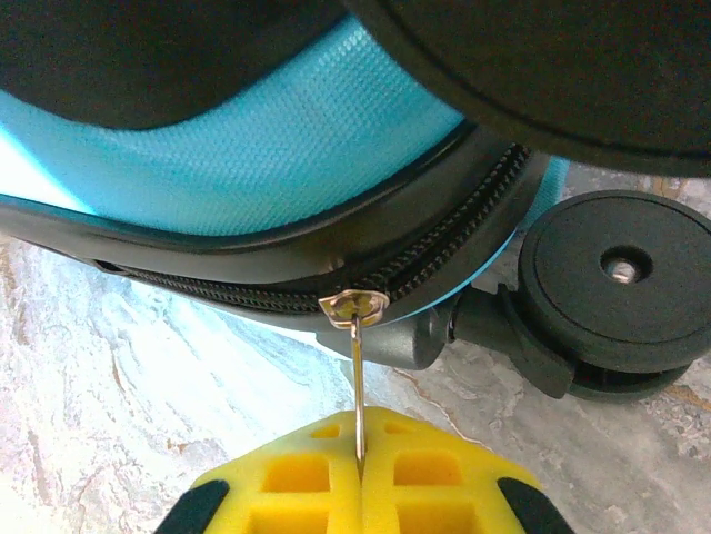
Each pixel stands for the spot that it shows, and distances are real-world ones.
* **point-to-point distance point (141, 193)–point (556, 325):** 108 millimetres
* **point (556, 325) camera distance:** 121 millimetres
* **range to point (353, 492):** 61 millimetres
